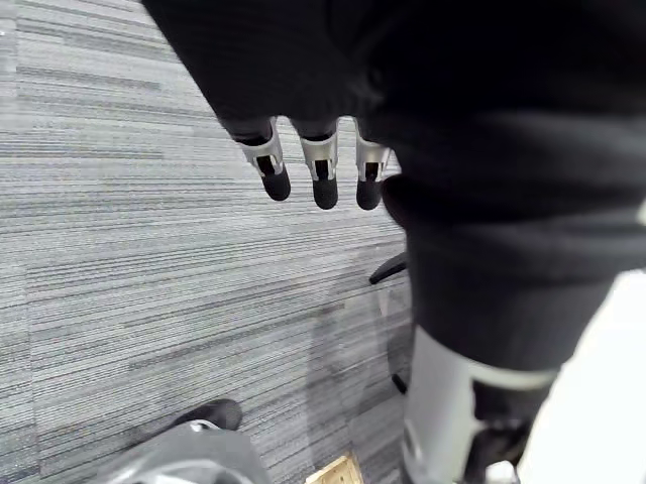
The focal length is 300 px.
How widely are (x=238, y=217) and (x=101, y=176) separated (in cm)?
24.6

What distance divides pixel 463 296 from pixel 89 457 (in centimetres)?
59.7

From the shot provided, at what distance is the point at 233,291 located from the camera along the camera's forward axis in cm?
59.8

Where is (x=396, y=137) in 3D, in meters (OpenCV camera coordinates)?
(0.013, -0.022, 0.060)

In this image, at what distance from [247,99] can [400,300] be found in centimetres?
75.8

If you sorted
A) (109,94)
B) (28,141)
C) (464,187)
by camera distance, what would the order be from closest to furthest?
(464,187), (28,141), (109,94)

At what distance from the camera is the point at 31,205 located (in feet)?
1.607

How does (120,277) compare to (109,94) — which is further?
(109,94)

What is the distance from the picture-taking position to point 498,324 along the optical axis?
0.062 metres

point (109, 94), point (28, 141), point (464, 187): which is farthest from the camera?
point (109, 94)

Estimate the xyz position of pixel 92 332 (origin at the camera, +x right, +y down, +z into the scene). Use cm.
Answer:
(-37.4, 12.7, 47.9)

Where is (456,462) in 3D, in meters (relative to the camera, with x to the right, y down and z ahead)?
(0.032, 0.054, 0.078)

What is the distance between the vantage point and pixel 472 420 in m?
0.072

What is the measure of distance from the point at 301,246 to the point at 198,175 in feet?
0.858

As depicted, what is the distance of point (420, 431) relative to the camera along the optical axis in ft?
0.267

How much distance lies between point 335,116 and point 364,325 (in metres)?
0.675

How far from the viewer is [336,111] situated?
0.070 m

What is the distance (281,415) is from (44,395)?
0.356 m

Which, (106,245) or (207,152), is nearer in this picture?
(106,245)

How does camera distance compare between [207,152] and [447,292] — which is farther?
[207,152]

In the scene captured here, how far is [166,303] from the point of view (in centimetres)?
53.8

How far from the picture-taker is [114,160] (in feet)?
1.866

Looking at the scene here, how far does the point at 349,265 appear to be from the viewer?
74.8 centimetres
